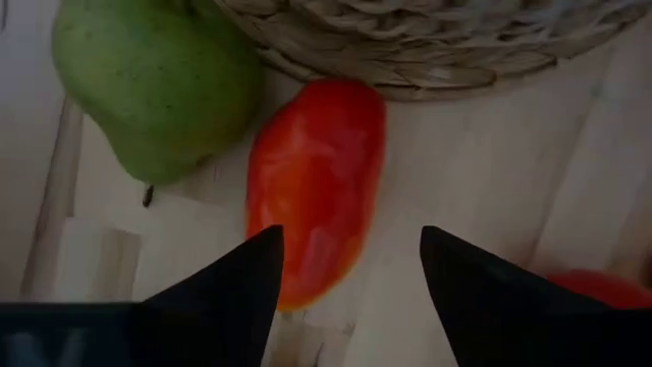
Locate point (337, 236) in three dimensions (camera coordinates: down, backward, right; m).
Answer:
(0.022, -0.148, 0.004)

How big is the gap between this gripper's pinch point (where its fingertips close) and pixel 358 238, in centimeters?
4.6

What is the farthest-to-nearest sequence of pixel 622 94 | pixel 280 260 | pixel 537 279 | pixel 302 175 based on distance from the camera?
pixel 622 94, pixel 302 175, pixel 280 260, pixel 537 279

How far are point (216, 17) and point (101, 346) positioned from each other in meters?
0.136

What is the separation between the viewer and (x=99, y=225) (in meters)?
0.191

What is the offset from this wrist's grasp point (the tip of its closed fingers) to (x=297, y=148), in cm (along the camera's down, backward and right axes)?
(-3.5, -3.1, -2.3)

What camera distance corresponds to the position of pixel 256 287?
7.4 centimetres

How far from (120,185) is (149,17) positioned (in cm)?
10.9

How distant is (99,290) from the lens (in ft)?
0.649

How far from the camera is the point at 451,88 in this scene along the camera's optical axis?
0.590 feet

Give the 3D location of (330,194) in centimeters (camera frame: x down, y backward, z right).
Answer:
(0.3, -14.4, 0.1)

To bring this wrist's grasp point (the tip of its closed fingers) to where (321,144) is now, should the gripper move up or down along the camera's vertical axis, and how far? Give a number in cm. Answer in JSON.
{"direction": "up", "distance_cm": 3.7}

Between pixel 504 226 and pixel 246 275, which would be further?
pixel 504 226

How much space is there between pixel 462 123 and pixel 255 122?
4.57 inches

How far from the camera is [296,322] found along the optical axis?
205 mm

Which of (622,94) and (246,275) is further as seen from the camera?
(622,94)

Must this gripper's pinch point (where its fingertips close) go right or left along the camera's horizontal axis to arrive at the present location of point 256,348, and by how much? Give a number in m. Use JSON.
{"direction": "left", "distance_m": 0.027}

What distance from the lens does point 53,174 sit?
18.6cm

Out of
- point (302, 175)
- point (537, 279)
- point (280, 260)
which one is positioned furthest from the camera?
point (302, 175)

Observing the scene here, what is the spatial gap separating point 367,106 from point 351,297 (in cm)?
11.8

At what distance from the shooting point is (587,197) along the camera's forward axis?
196 millimetres

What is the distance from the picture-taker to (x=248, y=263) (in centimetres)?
7.6

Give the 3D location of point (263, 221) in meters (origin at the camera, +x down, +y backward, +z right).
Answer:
(0.016, -0.149, -0.029)

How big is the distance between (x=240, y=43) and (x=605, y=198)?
0.222m

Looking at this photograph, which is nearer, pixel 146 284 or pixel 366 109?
pixel 366 109

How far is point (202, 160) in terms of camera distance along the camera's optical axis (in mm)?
187

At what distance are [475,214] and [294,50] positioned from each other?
13.8cm
